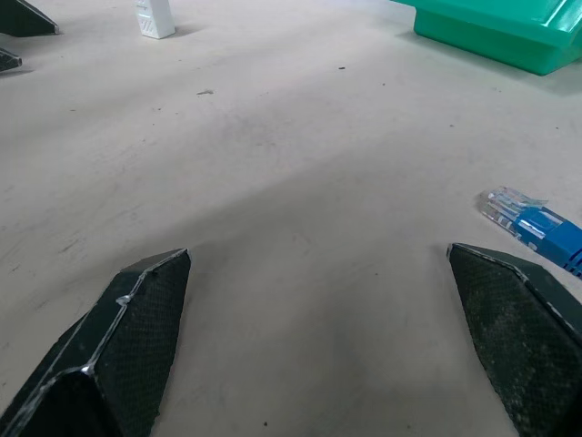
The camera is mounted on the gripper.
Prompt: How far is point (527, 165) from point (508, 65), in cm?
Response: 10.3

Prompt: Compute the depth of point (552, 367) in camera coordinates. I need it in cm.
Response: 6.1

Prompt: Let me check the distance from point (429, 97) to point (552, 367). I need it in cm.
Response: 14.9

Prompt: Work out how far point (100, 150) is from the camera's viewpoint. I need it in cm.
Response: 15.1

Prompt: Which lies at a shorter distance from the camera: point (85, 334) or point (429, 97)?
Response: point (85, 334)

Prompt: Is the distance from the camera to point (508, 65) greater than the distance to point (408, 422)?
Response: Yes

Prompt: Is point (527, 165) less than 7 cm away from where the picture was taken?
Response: No

